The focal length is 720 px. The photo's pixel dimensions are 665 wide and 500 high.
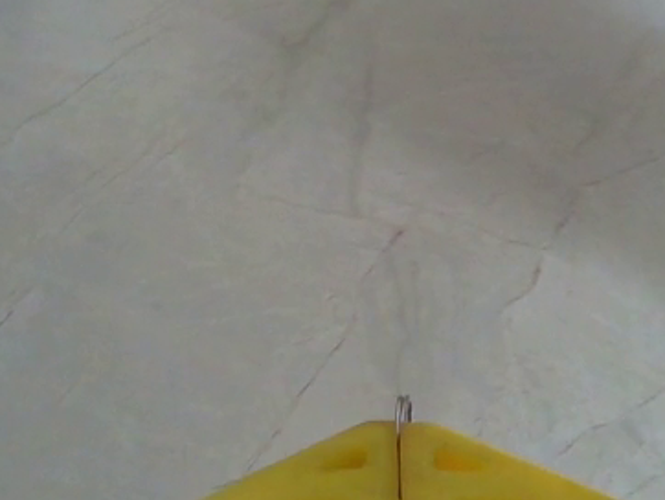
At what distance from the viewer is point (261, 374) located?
0.23 m

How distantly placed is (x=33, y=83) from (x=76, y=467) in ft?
0.40

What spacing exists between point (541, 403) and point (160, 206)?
0.14 metres

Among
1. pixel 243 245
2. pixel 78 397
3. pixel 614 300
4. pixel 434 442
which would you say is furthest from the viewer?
pixel 614 300

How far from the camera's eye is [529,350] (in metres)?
0.25

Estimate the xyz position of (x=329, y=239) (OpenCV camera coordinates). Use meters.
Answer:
(-0.001, -0.004, 0.245)

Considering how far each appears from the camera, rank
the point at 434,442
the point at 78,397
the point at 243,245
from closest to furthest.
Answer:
the point at 434,442
the point at 78,397
the point at 243,245

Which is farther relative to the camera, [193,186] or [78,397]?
[193,186]

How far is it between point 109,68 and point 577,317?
186mm

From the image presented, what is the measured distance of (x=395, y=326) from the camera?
241mm

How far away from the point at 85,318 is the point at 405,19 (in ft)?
0.55

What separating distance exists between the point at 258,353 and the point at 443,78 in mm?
132

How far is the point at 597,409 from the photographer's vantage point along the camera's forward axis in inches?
9.80

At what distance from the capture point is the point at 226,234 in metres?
0.24

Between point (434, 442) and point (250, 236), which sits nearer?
point (434, 442)

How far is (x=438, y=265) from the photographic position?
25.2 cm

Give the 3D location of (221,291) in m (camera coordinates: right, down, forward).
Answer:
(-0.034, 0.013, 0.230)

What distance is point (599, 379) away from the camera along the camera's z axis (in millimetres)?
253

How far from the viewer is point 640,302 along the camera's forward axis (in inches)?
10.59

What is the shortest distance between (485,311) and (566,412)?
0.04 meters

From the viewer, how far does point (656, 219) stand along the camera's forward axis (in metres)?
0.28

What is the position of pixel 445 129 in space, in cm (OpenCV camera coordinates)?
(4.4, -4.6, 27.3)
